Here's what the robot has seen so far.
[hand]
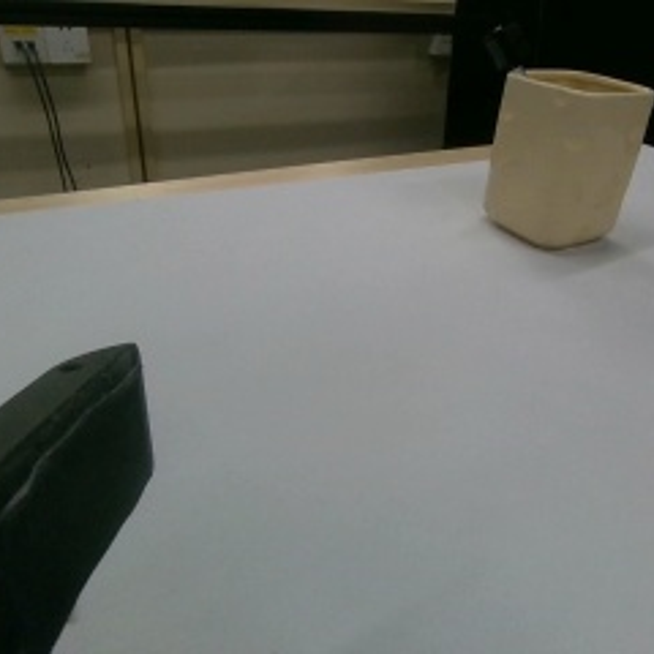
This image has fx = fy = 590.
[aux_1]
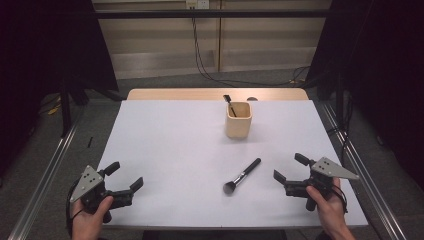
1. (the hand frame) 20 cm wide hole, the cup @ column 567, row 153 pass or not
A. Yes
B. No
A. Yes
